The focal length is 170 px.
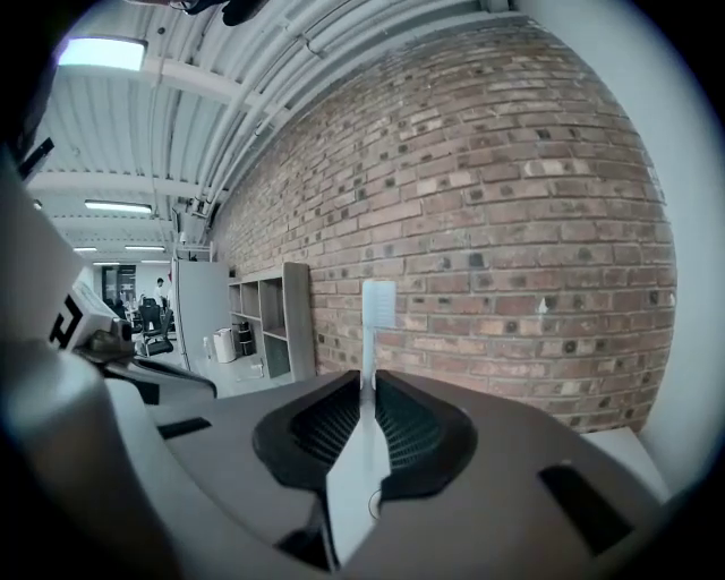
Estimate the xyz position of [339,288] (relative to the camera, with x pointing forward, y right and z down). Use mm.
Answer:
(660, -108, -9)

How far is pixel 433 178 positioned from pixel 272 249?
94.3cm

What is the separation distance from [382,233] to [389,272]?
0.422ft

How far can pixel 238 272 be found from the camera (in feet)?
4.583

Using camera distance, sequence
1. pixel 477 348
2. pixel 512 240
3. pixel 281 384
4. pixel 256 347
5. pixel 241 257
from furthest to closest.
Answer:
pixel 241 257, pixel 256 347, pixel 281 384, pixel 477 348, pixel 512 240

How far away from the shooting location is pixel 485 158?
0.343 meters

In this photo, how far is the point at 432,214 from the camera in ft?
1.473

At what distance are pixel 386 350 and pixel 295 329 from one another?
0.391m

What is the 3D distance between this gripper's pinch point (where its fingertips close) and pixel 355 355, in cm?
56.6

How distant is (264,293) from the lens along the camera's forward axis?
31.27 inches

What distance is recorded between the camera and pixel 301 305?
720mm

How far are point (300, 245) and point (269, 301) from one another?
0.334 metres

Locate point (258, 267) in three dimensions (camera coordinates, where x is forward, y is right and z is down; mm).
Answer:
(1099, -768, -162)

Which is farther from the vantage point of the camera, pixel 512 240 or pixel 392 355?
pixel 392 355

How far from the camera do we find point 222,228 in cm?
187.9

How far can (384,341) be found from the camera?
560mm

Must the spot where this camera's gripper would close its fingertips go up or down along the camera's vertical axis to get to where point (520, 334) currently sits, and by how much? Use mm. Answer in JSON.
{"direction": "down", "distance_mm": 56}

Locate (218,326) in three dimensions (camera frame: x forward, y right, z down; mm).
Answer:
(1274, -1369, 332)

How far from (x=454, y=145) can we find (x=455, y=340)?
1.854ft

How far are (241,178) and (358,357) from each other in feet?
7.060

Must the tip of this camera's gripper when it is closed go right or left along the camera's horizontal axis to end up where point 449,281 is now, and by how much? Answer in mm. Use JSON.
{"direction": "right", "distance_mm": 227}

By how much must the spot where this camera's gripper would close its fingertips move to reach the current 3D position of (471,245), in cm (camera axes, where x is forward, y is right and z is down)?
(29.0, 27.6, -17.0)

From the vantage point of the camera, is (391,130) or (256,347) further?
(256,347)

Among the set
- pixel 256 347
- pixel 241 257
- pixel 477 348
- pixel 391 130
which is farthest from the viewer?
pixel 241 257

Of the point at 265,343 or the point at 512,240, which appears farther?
the point at 265,343

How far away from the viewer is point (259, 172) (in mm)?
1126

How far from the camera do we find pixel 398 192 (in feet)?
1.636
